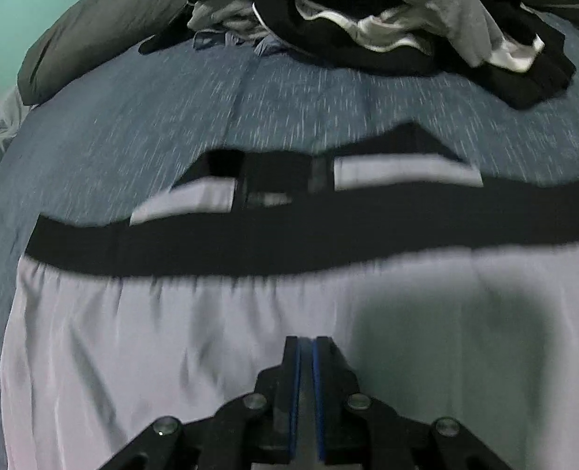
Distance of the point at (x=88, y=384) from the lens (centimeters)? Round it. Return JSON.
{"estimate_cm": 12}

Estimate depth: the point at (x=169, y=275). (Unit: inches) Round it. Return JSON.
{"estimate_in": 6}

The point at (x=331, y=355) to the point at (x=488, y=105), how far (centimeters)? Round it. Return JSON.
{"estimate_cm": 23}

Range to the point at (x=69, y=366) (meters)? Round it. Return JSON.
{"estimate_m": 0.13}

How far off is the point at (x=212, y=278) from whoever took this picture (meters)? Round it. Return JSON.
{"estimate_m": 0.14}

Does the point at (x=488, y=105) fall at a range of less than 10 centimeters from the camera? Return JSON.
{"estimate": false}

